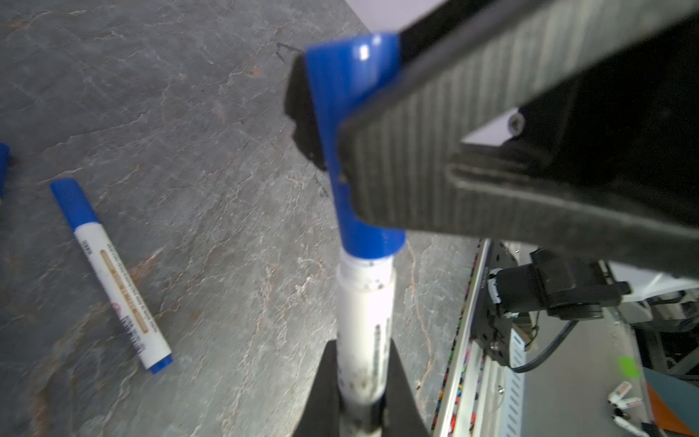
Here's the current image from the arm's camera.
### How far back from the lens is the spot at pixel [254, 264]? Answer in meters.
0.222

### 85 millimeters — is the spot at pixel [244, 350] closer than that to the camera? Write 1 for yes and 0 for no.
0

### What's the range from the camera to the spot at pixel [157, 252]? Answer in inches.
7.4

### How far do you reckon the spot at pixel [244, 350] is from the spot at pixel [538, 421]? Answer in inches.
16.4

